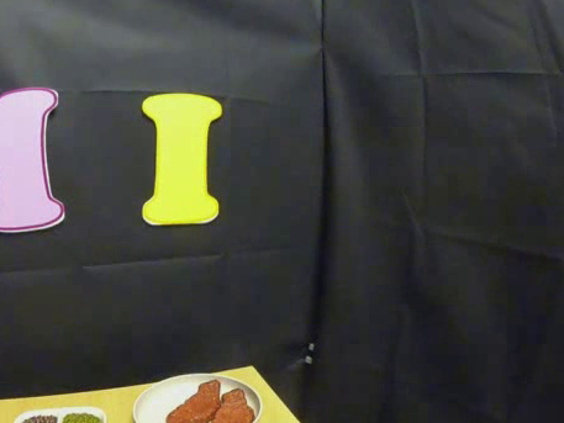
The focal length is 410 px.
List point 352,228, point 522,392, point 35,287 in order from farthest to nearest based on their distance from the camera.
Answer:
point 352,228 → point 35,287 → point 522,392

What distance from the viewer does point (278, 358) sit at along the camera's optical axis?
0.940m

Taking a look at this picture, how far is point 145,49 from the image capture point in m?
0.744

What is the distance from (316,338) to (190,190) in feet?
1.791

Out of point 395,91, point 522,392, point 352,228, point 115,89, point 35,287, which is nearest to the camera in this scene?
point 522,392

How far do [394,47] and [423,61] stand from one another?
91 millimetres

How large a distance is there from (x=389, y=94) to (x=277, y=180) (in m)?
0.346

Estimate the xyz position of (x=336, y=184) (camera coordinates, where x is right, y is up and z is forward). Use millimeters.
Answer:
(129, 75, 930)

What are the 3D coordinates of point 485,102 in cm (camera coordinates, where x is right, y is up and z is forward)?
(38.2, 24.5, 64.4)

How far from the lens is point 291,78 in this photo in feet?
3.062

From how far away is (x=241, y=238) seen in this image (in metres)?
0.873

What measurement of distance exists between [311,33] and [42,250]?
34.63 inches

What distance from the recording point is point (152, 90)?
29.81 inches

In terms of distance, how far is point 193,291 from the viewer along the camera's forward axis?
814 millimetres

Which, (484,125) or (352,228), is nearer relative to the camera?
(484,125)

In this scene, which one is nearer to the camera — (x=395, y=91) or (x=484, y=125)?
(x=484, y=125)

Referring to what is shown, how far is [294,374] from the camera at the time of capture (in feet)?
3.193

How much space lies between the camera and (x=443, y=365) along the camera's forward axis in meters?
0.688

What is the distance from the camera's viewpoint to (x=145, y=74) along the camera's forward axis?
74.8cm

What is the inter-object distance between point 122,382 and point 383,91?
93.0cm

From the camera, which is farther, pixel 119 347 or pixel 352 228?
pixel 352 228

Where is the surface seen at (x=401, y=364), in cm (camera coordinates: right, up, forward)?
(27.2, -35.7, 76.9)

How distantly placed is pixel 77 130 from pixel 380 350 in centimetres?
82.7
